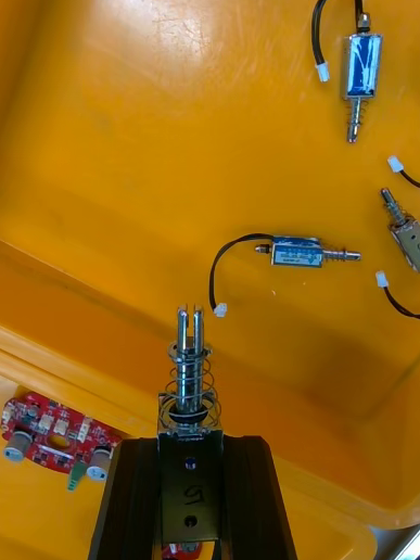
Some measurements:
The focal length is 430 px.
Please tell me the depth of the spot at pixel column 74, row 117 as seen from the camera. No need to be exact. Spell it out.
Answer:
twenty-three centimetres
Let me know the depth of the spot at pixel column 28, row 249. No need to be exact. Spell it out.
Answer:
twenty-seven centimetres
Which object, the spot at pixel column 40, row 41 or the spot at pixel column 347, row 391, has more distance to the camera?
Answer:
the spot at pixel column 347, row 391
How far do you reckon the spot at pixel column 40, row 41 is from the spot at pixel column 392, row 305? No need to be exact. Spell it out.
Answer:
twenty-six centimetres
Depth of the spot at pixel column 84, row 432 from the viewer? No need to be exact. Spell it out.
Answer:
thirty centimetres
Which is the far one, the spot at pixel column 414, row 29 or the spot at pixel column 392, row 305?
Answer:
the spot at pixel column 392, row 305
